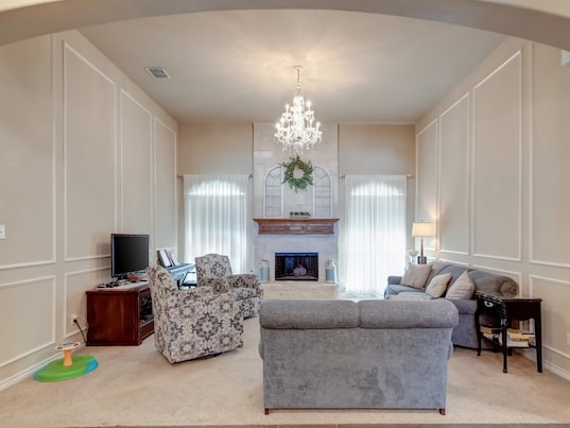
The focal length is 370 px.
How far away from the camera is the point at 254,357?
12.5 feet

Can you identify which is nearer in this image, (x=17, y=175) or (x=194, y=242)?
(x=17, y=175)

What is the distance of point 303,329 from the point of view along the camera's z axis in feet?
8.19

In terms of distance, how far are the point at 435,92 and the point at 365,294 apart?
12.5 ft

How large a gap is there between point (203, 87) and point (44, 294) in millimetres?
3466

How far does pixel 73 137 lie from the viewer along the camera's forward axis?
4.14 m

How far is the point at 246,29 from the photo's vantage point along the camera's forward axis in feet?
12.8

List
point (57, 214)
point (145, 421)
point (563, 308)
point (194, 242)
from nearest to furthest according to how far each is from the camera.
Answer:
point (145, 421), point (563, 308), point (57, 214), point (194, 242)

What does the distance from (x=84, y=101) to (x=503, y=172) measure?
15.7 ft

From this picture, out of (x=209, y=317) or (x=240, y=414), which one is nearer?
(x=240, y=414)

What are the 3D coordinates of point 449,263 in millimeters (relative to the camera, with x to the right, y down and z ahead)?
(2470, 748, 5478)

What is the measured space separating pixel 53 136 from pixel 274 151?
4.22m

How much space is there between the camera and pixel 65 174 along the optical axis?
13.1ft

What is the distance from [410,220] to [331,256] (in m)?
1.75

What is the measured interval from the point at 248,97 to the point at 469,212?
12.3ft

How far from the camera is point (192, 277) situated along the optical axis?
24.0 feet

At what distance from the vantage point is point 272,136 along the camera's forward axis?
24.5ft

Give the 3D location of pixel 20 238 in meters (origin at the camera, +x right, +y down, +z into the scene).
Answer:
(-2.30, 0.21, 3.40)

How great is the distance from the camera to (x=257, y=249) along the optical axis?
7373mm

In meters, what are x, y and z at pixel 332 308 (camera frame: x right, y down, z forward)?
(0.32, 0.64, 2.50)

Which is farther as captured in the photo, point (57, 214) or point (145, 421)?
point (57, 214)

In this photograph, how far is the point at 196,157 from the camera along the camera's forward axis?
299 inches

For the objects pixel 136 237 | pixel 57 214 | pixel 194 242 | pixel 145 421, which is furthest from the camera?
pixel 194 242
